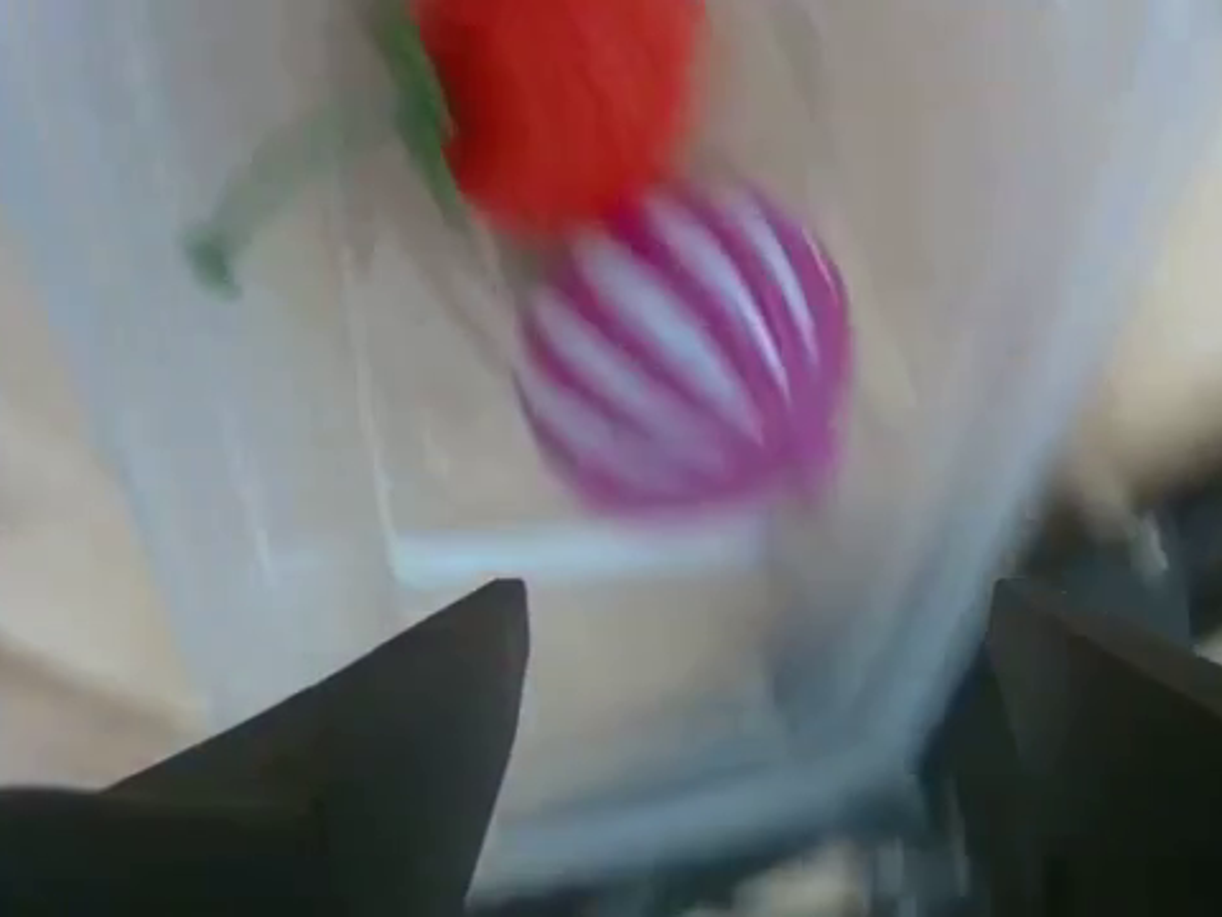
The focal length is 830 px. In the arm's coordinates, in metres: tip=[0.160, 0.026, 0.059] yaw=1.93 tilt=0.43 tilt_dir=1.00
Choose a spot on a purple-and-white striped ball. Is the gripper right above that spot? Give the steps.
Purple-and-white striped ball: pixel (681, 355)
Spot straight below the gripper: (711, 464)
Offset right in the picture ≈ -0.004 m
Offset up in the picture ≈ 0.018 m
Picture right, in the arm's axes = (cos(yaw), sin(yaw)) = (cos(1.93), sin(1.93)) = (-0.352, 0.936)
Picture up, in the arm's axes = (-sin(yaw), cos(yaw)) = (-0.936, -0.352)
Move = offset right × picture right + offset up × picture up = -0.004 × (-0.352, 0.936) + 0.018 × (-0.936, -0.352) = (-0.015, -0.010) m
Target = tip + move = (0.160, 0.026) + (-0.015, -0.010) = (0.145, 0.016) m
Length of the move = √((-0.015)² + (-0.010)²) = 0.018 m
Lined up (within 0.02 m)? 0.018 < 0.02, so yes
